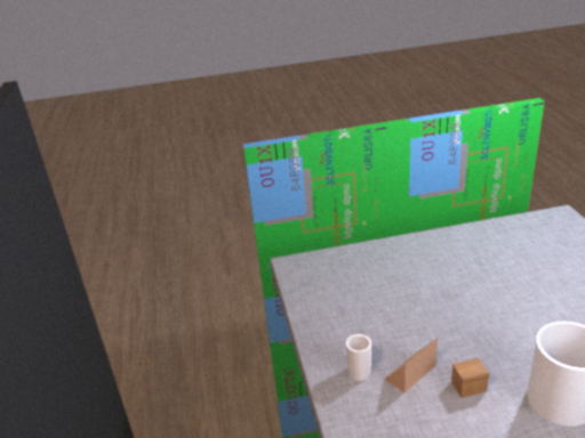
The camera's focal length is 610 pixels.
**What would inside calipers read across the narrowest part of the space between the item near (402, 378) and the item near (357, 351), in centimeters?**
2

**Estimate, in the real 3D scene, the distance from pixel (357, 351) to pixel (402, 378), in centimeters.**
7

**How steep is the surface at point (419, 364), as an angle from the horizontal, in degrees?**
90

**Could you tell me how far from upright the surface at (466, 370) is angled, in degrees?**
89

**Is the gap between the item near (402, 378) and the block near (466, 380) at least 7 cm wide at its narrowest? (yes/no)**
No.

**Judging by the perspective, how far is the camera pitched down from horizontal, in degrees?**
32

